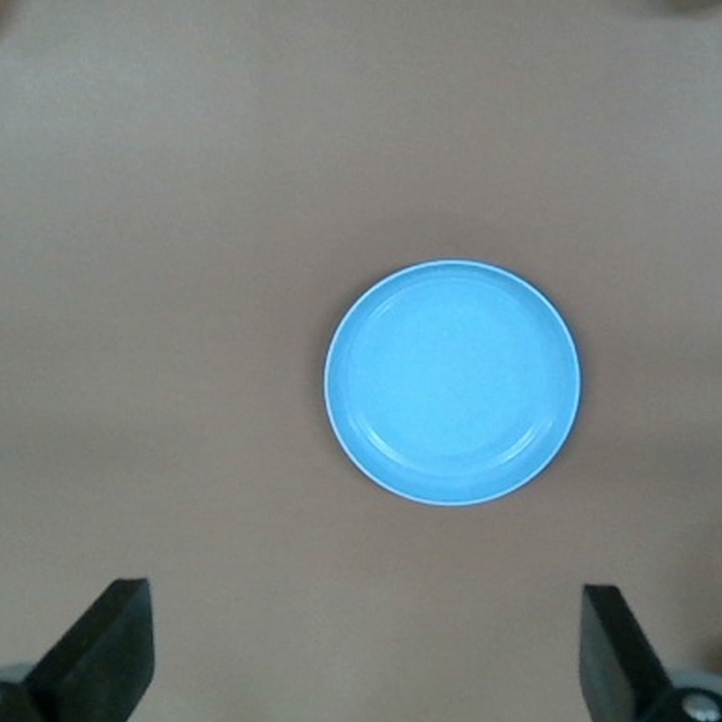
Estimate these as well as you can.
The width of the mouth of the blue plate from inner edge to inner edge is 0.182 m.
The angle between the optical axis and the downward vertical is 15°.
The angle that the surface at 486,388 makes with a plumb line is 89°.
